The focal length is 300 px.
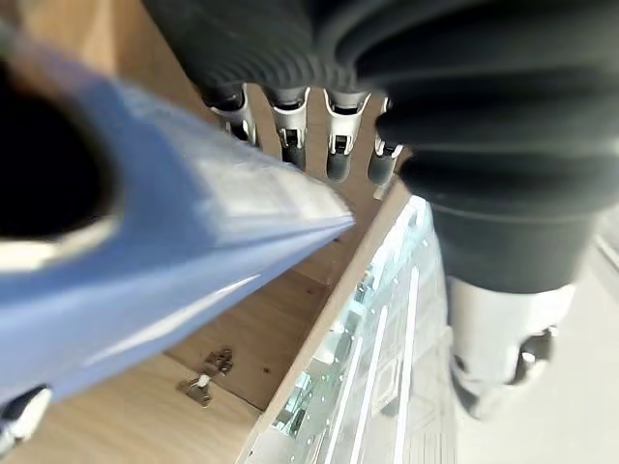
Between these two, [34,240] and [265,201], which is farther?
[265,201]

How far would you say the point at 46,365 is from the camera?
0.239 ft

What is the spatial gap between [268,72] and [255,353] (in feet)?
1.887

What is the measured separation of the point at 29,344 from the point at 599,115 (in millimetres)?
111

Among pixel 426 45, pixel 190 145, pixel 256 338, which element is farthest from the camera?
pixel 256 338

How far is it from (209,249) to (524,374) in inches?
3.30

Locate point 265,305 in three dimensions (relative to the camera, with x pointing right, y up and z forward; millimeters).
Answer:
(-107, -123, 645)

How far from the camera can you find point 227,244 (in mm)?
81

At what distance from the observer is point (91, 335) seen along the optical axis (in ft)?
0.240

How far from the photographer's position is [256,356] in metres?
0.582

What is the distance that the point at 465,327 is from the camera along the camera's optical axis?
0.072 meters

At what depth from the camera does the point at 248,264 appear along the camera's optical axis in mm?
94

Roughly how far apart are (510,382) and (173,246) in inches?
3.49

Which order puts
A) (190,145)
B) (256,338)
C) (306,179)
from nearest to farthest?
1. (190,145)
2. (306,179)
3. (256,338)

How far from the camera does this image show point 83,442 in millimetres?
433

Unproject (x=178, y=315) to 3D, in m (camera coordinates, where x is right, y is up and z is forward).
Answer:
(-0.043, -0.021, 0.094)

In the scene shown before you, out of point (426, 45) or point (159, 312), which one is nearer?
point (426, 45)

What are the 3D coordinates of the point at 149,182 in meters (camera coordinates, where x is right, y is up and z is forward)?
(-0.036, 0.014, 0.065)

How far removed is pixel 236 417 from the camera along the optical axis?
0.515 m

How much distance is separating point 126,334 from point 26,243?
0.117ft

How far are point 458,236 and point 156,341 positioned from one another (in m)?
0.100

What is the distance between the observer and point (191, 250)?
0.074 metres

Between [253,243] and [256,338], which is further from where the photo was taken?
[256,338]
